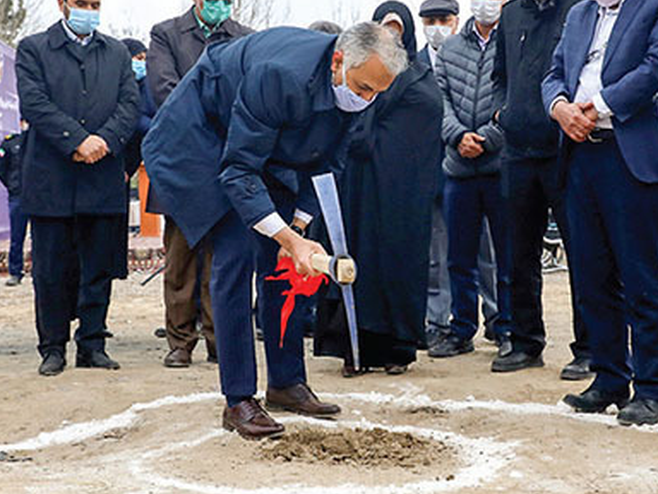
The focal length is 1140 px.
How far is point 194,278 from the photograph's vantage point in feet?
22.8

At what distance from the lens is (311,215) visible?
5164 millimetres

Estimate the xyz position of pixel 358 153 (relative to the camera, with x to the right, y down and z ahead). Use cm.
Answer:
(17, -53, 646)

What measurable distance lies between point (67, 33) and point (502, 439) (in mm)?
3689

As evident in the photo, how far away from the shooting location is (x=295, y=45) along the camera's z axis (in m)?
4.68

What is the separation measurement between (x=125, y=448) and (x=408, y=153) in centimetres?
263

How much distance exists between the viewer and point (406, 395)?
18.6ft

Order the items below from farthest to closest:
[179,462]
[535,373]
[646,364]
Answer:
1. [535,373]
2. [646,364]
3. [179,462]

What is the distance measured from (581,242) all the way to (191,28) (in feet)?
9.73

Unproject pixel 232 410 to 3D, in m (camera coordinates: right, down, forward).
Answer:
(-0.41, 0.69, 4.87)

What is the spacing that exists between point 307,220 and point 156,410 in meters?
1.17

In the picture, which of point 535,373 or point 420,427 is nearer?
point 420,427

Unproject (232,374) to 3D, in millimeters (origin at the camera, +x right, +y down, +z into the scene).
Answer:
(-408, 539, 4868)

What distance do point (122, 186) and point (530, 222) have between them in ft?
7.68

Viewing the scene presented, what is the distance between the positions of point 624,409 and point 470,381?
122 centimetres

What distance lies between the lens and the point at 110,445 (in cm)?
476

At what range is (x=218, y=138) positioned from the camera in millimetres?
4925

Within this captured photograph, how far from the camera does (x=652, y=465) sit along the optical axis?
165 inches

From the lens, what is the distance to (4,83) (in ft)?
45.6

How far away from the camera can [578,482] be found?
3933 millimetres

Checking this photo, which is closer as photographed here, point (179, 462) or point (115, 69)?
point (179, 462)

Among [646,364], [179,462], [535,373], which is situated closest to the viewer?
[179,462]
